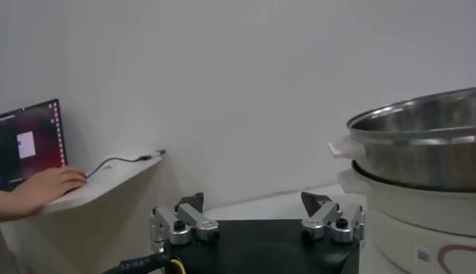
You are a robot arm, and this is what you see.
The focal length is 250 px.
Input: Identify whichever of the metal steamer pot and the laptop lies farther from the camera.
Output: laptop
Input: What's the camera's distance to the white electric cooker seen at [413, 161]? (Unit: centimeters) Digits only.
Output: 28.1
